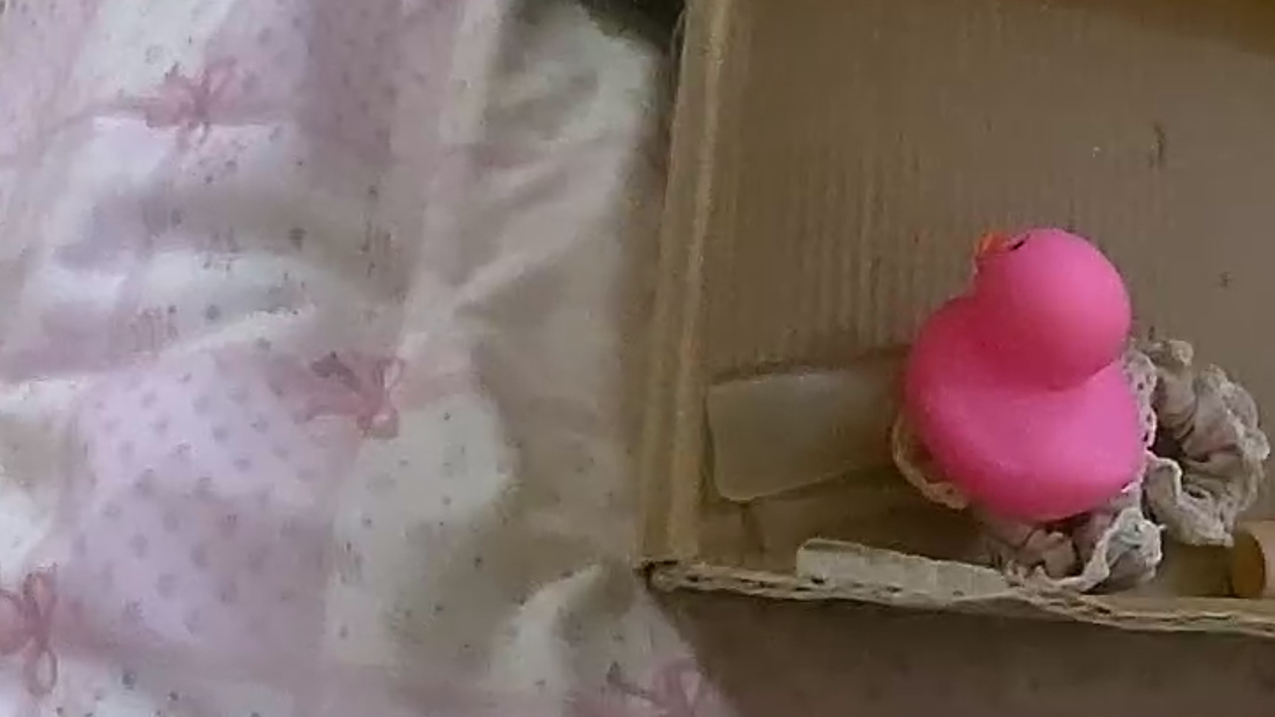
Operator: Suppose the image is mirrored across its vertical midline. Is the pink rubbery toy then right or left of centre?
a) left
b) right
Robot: a) left
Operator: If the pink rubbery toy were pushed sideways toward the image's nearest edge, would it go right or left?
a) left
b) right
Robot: b) right
